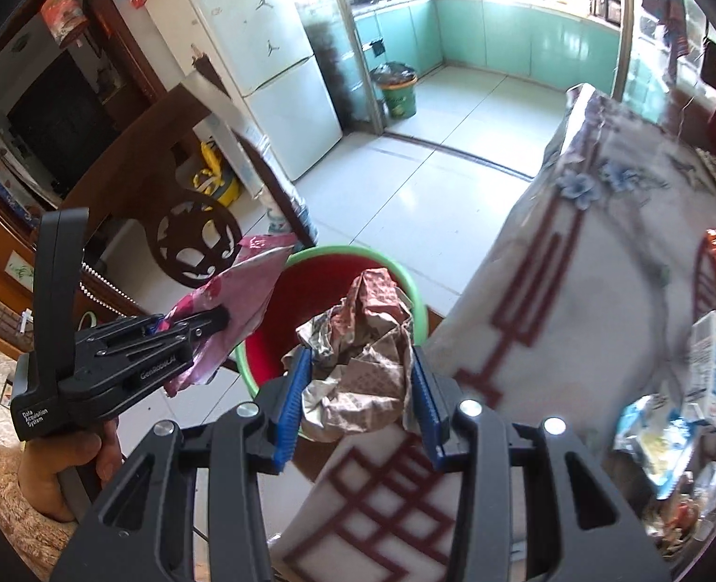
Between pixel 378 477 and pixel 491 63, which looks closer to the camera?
pixel 378 477

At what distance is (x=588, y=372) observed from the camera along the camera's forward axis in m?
0.17

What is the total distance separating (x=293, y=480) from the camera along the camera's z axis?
83.6cm

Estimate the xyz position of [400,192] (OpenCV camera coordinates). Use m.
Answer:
(0.203, -0.468, 1.321)

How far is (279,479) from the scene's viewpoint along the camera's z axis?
846 mm

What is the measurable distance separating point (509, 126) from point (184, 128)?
5.800 feet

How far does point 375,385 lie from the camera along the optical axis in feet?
0.35

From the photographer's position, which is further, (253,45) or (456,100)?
(456,100)

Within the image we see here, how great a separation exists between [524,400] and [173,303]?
5.388 ft

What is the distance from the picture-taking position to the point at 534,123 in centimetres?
136.1

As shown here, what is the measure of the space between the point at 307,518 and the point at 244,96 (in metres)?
1.48

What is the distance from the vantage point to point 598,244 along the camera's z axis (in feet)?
0.71

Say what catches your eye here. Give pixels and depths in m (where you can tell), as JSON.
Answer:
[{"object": "patterned cloth", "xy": [574, 277], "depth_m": 0.212}, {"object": "crumpled brown paper ball", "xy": [356, 357]}]

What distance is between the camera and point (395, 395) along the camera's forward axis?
0.10 m

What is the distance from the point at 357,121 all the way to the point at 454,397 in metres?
1.91

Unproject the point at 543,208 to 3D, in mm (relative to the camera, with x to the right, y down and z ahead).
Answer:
(196, -85, 252)

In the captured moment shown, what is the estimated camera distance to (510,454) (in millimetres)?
64

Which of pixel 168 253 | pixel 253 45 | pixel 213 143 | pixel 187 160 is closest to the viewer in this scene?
pixel 168 253
